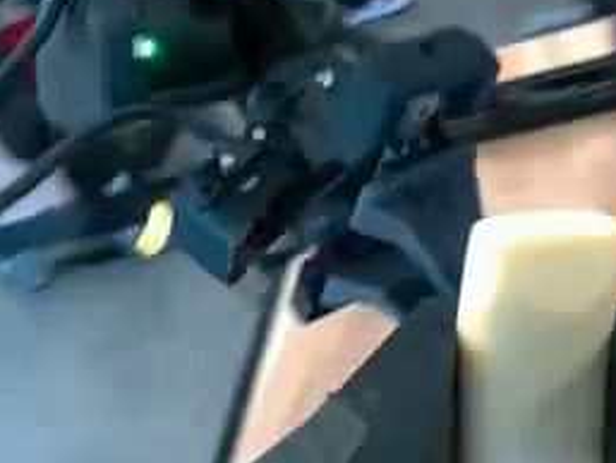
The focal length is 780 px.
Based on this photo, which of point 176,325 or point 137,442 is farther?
point 176,325

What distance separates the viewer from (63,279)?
234.0 cm

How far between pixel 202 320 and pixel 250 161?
164.2 centimetres

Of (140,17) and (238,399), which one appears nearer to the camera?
(140,17)

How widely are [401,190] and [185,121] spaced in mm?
97

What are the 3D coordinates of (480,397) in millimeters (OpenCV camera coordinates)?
(20, 19, 89)

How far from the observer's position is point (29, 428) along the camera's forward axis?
1.92m

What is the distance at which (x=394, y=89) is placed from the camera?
28.0 centimetres

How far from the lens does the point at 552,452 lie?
0.09 m

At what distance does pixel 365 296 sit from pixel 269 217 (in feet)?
0.21

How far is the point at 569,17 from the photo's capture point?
7.696 feet

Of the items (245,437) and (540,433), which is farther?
(245,437)

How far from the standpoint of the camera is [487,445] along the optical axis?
9.0 centimetres

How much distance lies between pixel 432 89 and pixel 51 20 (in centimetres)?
17.0

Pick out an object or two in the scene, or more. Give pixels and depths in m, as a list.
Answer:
- pale tan utensil (535, 293): 0.086 m

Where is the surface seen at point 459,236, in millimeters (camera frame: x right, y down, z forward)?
(63, 2, 318)

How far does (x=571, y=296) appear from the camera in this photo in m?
0.09

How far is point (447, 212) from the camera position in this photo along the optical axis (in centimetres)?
32.0
